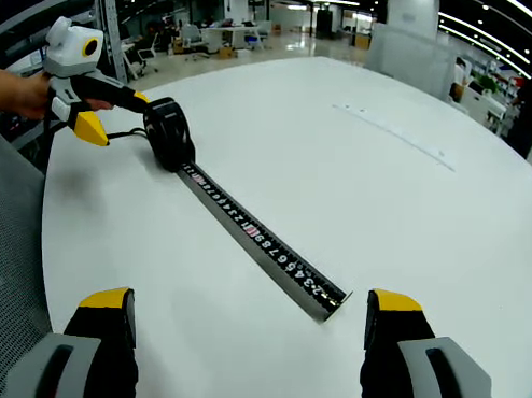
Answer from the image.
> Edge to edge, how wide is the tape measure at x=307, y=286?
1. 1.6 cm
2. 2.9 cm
2
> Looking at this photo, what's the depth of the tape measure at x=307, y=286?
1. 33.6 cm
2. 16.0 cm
2
